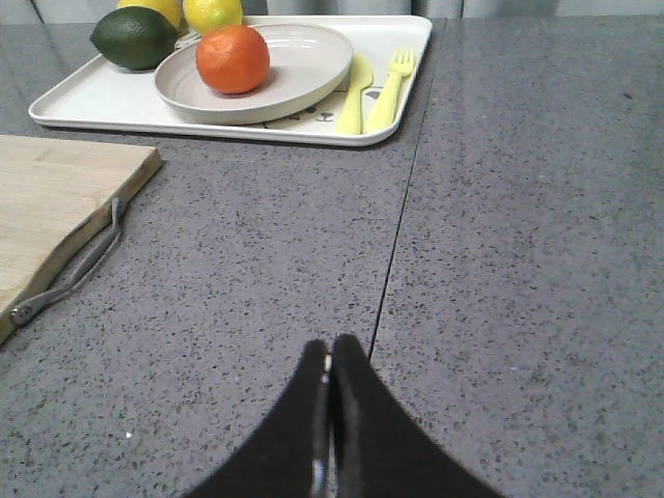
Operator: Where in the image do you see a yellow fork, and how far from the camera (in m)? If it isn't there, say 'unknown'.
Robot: (394,84), 0.49 m
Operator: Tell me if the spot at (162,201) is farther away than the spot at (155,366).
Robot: Yes
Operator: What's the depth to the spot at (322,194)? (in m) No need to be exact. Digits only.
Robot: 0.39
